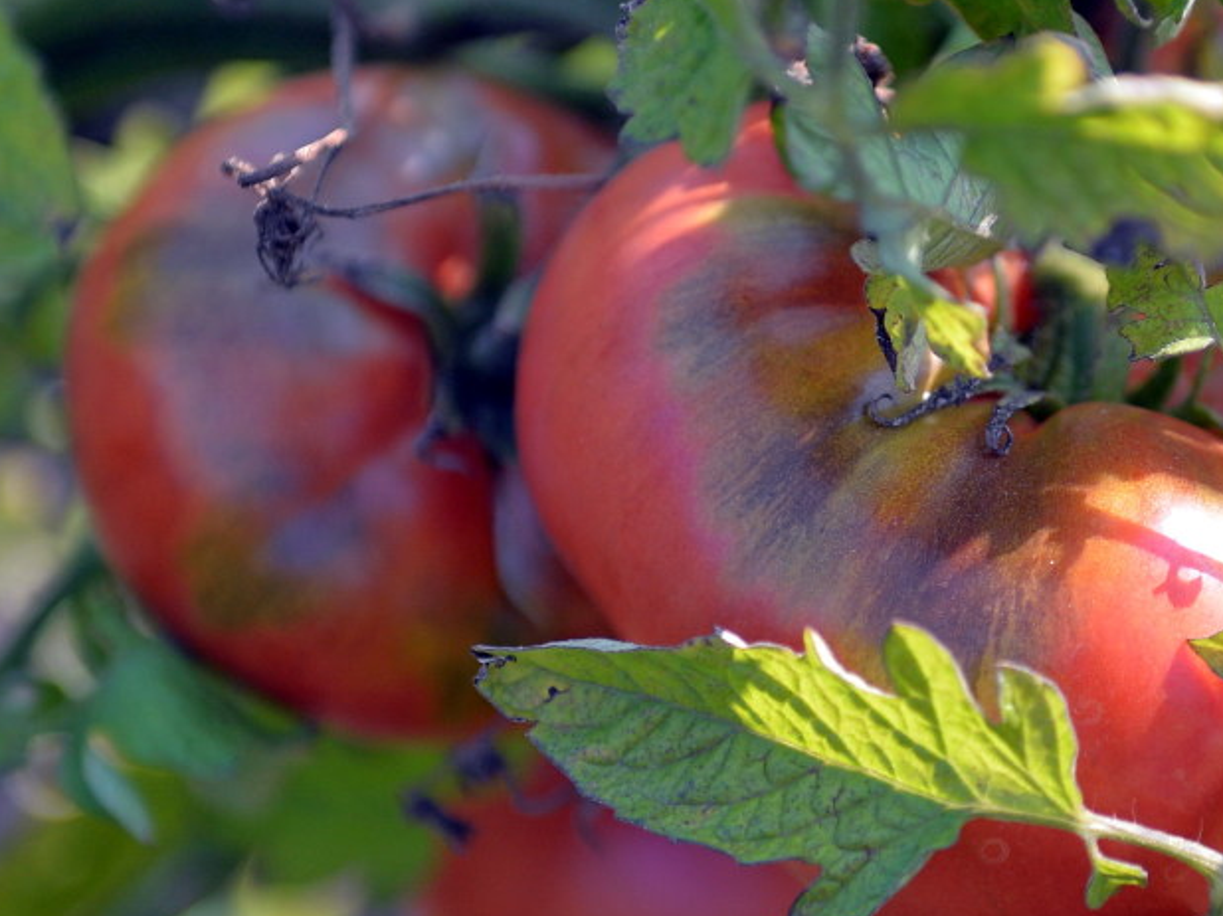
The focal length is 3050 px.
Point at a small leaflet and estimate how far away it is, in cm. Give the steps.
Location: (796, 750)
Edges: (487, 699), (1079, 796)
Size in pixels = sqrt((1079 - 487)^2 + (796 - 699)^2) = 600 px
Real size ≈ 5.7 cm
Distance from the camera = focal length * real size / size in pixels = 3050 * 5.7 / 600 = 29.0 cm
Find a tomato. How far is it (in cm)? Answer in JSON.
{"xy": [974, 550], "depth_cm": 30.2}
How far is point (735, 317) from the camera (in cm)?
31.9
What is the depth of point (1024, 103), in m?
0.24
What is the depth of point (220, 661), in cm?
39.3
